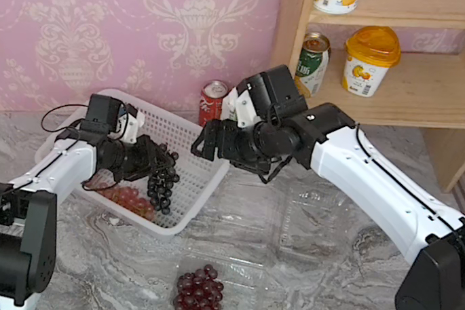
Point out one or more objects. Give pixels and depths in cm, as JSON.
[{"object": "yellow lidded cup", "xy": [370, 51], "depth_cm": 89.6}]
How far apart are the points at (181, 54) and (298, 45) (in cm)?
36.9
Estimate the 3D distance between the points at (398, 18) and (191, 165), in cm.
50.8
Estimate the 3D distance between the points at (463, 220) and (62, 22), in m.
0.84
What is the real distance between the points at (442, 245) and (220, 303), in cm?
48.1
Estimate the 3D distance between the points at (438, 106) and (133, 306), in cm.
68.4
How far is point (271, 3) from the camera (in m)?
1.01
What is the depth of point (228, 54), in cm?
111.4
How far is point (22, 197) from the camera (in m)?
0.63
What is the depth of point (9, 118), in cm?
122.7
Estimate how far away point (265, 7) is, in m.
1.01
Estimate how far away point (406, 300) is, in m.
0.55
